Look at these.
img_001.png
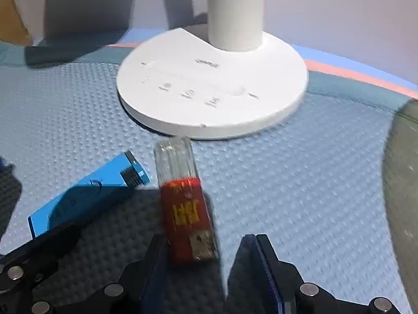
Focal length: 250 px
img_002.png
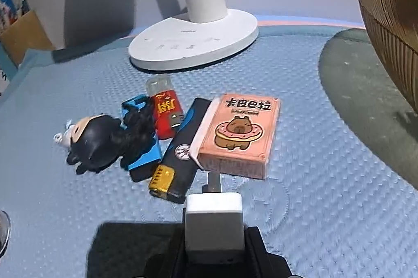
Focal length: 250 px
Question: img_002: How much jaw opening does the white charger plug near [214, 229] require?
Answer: roughly 2.6 cm

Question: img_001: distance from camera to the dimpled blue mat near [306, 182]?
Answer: roughly 14.1 cm

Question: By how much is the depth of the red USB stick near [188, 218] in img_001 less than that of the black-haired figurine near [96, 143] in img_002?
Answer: 2.7 cm

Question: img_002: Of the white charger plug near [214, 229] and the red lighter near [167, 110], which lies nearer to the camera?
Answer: the white charger plug

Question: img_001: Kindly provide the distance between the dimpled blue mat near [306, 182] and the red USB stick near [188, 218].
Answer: roughly 7.3 cm

